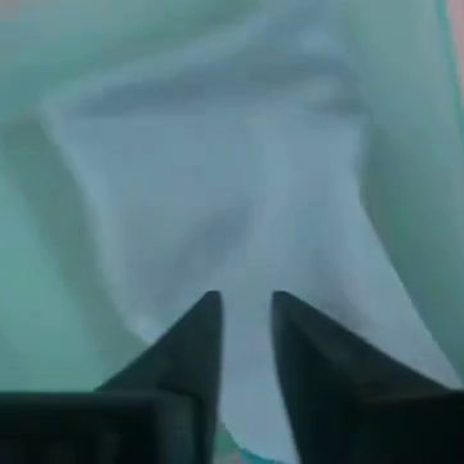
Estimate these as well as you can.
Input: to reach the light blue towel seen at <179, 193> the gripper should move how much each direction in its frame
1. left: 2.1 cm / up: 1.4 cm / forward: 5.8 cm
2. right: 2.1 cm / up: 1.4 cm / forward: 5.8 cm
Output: 1
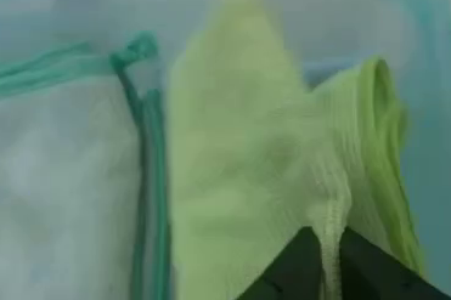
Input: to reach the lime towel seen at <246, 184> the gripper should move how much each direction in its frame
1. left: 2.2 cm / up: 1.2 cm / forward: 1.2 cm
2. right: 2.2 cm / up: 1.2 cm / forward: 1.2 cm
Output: 1
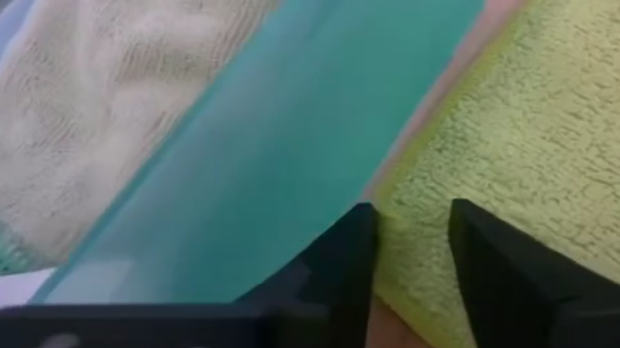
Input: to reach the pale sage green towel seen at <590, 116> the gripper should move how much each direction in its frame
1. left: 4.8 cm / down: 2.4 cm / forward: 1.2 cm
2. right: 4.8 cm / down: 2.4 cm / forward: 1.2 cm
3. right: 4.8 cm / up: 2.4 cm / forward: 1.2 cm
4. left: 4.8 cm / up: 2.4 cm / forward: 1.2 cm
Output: 3
